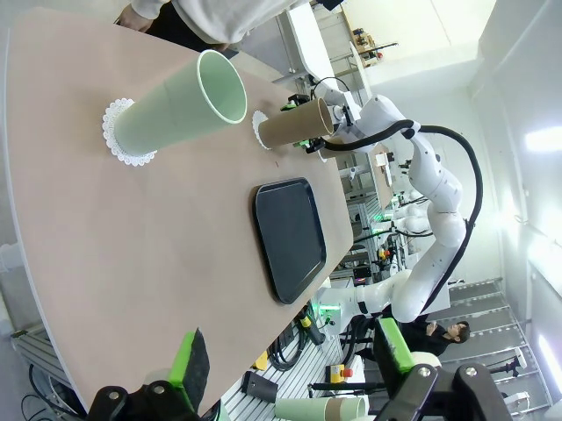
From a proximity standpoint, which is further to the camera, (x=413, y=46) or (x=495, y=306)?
(x=495, y=306)

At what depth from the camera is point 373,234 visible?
2651 millimetres

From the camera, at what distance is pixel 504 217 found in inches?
163.19

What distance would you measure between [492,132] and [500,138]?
32.7 centimetres

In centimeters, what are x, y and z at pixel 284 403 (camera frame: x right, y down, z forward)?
(0.8, 54.4, 80.0)

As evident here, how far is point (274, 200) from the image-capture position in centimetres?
71.6

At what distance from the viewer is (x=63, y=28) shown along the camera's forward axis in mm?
287

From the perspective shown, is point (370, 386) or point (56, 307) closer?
point (56, 307)

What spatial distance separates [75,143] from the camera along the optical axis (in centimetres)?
30.7

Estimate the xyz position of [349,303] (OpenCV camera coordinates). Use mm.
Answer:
(260, 339, 1151)

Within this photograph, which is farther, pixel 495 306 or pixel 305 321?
pixel 495 306

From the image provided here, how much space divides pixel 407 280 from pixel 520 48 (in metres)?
3.128

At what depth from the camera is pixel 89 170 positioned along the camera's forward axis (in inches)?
12.60

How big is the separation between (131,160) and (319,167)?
0.763m

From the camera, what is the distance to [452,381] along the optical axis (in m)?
0.076

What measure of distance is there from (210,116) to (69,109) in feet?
0.588

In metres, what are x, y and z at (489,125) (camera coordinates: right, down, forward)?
(3.192, -1.343, 4.010)

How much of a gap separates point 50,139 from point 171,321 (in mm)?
275

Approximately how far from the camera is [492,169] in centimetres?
442.7

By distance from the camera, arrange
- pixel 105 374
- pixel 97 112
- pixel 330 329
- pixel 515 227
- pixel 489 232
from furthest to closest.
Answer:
1. pixel 489 232
2. pixel 515 227
3. pixel 330 329
4. pixel 97 112
5. pixel 105 374

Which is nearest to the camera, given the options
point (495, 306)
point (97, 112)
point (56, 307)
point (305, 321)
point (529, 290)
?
point (56, 307)

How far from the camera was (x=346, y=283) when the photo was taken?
2.612 metres

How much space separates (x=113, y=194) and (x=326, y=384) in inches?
31.16
